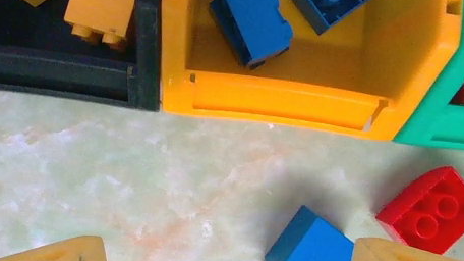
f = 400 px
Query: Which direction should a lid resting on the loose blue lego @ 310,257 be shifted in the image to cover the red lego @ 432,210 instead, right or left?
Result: right
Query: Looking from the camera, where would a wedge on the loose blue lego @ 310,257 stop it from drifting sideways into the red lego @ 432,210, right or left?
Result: right
